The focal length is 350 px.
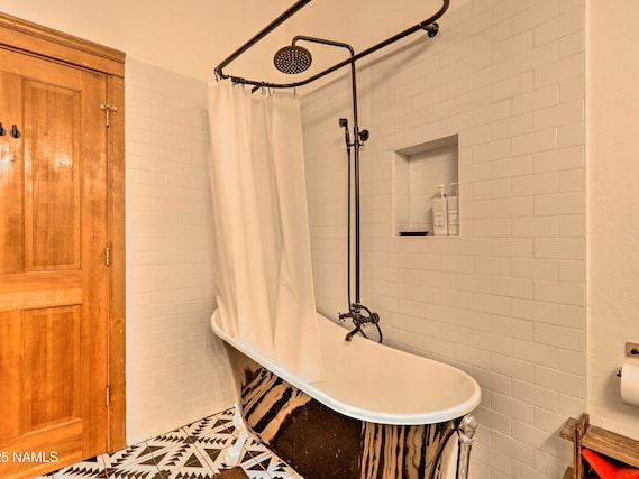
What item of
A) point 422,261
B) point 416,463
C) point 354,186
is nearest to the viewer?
point 416,463

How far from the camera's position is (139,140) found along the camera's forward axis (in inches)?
82.7

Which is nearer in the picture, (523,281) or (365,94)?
(523,281)

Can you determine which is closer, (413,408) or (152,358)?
(413,408)

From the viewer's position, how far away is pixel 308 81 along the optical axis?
1.99 m

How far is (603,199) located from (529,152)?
0.30 m

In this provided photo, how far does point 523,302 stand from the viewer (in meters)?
1.37

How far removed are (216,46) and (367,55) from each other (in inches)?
42.8

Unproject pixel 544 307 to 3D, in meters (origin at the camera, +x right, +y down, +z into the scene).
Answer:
(0.86, 0.26, 1.31)

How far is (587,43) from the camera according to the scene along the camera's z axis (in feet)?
3.94

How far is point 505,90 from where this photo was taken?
141 centimetres

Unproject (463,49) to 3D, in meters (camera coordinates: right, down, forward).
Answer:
(0.65, -0.85, 1.55)

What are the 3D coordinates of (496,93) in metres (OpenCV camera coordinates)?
(0.74, -0.61, 1.44)

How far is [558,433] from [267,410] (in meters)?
1.14

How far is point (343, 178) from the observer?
7.20 ft

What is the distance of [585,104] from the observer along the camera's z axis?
120 cm

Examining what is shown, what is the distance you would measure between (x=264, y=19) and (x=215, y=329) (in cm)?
225

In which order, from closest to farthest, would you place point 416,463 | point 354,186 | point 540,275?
point 416,463, point 540,275, point 354,186

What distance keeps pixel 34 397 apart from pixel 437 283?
211 cm

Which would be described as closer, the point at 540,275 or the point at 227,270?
the point at 540,275

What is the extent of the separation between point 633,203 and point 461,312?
2.46 feet

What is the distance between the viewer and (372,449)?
114 cm

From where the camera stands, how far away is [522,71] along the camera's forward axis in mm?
1357
